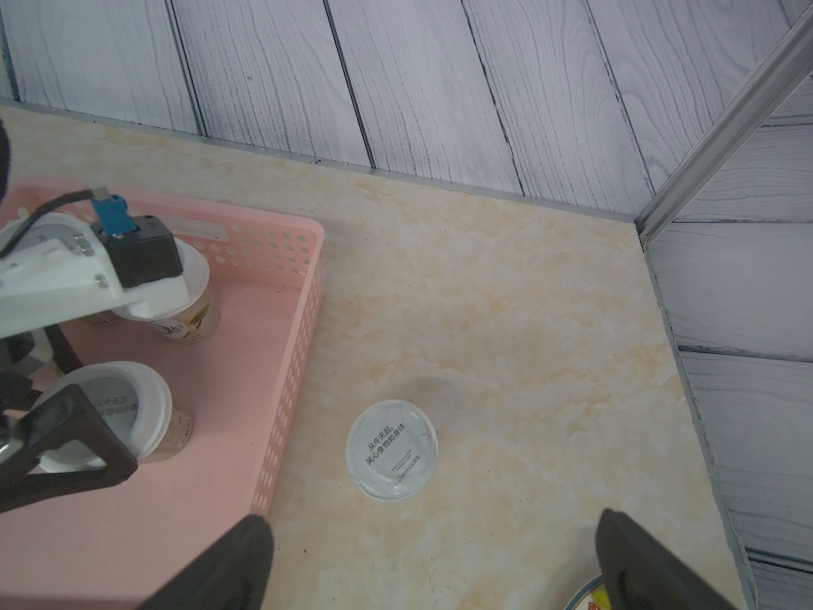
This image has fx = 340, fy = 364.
the lone cup seen at (392,458) real width (mm) ... 71
3D distance between the lone cup seen at (392,458) and the yogurt seen at (113,406) (mm) ... 186
